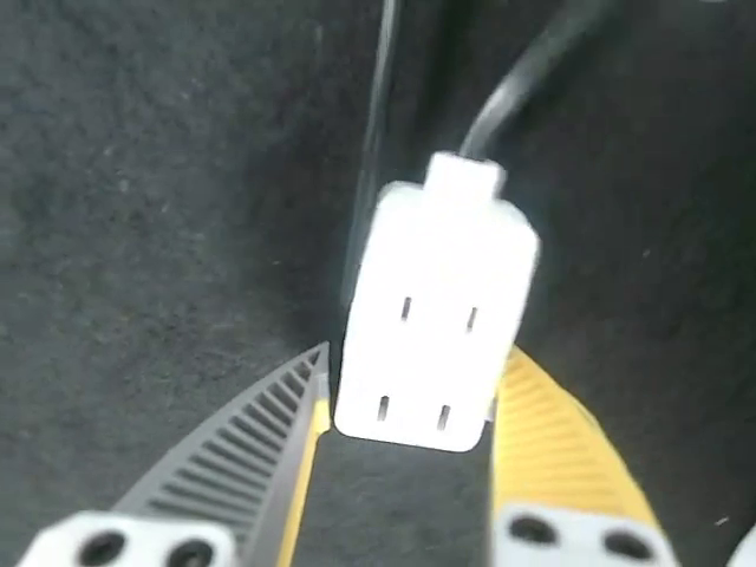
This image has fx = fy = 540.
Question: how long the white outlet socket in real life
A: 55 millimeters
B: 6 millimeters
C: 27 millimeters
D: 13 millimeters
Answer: A

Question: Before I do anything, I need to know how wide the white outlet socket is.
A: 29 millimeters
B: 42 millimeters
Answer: A

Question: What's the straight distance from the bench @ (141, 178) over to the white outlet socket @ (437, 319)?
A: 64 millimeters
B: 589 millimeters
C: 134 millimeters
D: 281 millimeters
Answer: A

